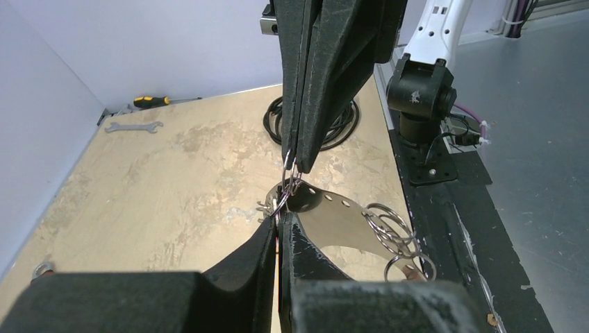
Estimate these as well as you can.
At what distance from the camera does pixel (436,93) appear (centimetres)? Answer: Estimated at 38.5 centimetres.
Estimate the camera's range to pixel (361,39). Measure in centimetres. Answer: The camera is 13.5 centimetres from pixel (361,39).
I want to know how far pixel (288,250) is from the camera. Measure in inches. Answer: 3.8 inches, roughly.
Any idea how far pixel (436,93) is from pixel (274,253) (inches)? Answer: 14.2 inches or so.
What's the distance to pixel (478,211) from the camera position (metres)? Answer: 0.409 metres from the camera.
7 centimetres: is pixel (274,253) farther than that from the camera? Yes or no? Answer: Yes.
